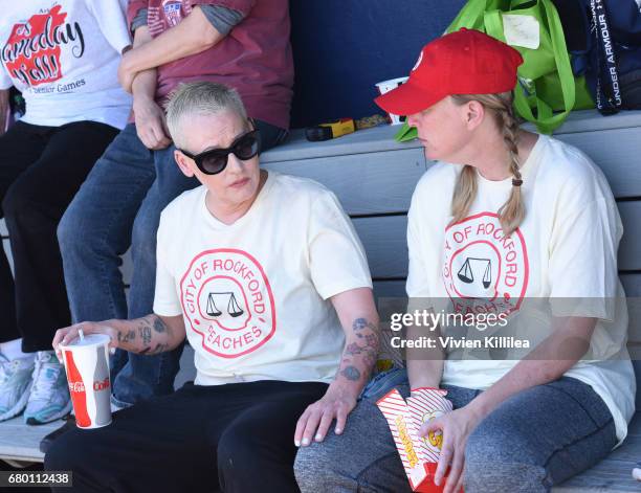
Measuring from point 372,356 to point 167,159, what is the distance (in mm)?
1620

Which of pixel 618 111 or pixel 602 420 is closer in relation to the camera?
pixel 602 420

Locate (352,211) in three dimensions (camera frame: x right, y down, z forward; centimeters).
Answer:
(10, -11, 629)

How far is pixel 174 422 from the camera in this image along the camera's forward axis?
502cm

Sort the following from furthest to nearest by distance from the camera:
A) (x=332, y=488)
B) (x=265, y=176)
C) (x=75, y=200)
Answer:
(x=75, y=200), (x=265, y=176), (x=332, y=488)

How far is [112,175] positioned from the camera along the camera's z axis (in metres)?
6.50

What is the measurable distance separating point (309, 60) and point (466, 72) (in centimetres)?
299

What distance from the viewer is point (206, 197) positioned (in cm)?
549

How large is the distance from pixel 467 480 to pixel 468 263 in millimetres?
891

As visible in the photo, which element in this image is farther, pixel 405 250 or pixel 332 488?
pixel 405 250

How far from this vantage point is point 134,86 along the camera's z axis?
21.6ft

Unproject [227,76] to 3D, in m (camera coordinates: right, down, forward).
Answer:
(-0.29, -0.54, 6.35)

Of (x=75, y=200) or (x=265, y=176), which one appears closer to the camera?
(x=265, y=176)

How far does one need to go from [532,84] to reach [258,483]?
1.77 metres

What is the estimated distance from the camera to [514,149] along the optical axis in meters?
4.77

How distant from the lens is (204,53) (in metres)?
6.41

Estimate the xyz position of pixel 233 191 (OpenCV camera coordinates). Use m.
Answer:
(-0.22, -0.14, 5.13)

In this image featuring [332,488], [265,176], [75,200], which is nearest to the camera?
[332,488]

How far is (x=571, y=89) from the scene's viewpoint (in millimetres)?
5426

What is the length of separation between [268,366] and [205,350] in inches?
10.1

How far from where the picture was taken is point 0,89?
785cm

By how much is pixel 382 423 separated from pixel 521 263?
0.50 meters

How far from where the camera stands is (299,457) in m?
4.39
